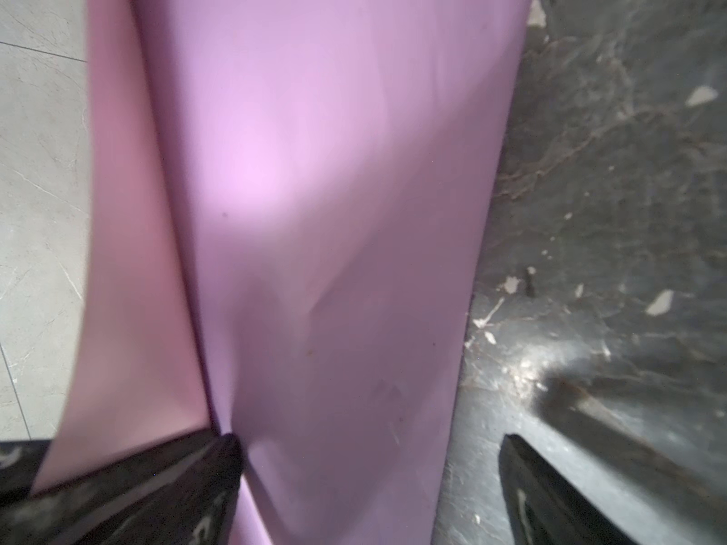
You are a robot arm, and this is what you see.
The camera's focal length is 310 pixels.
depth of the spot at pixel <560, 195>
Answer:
The estimated depth of the spot at pixel <560, 195> from the camera is 8.6 centimetres.
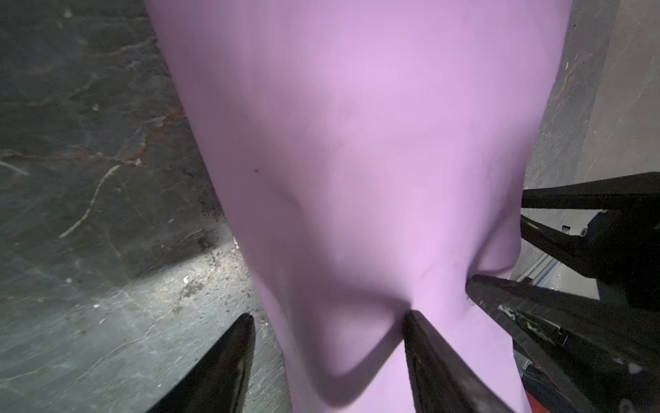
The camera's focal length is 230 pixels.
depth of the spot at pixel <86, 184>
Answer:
The estimated depth of the spot at pixel <86, 184> from the camera is 8.9 centimetres.
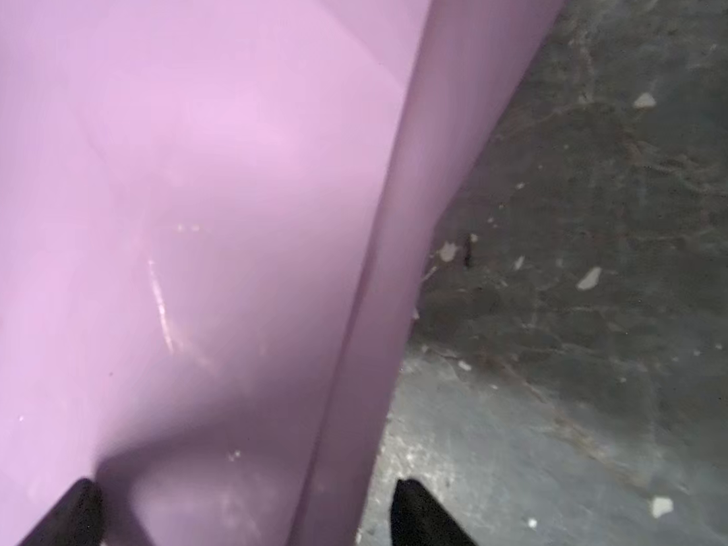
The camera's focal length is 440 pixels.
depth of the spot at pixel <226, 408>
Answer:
The estimated depth of the spot at pixel <226, 408> from the camera is 7.6 centimetres.
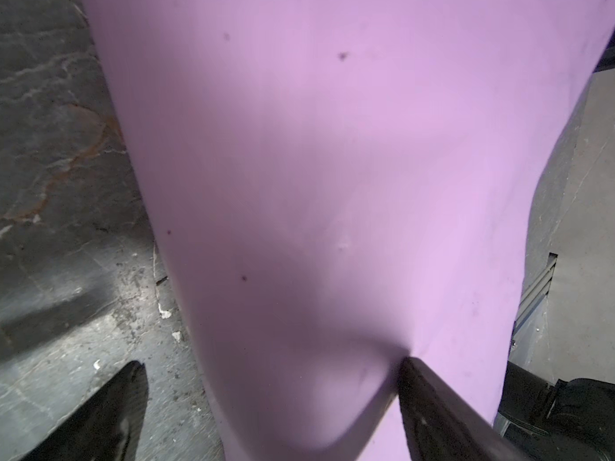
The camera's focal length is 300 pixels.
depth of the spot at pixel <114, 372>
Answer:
The estimated depth of the spot at pixel <114, 372> from the camera is 11.2 centimetres.
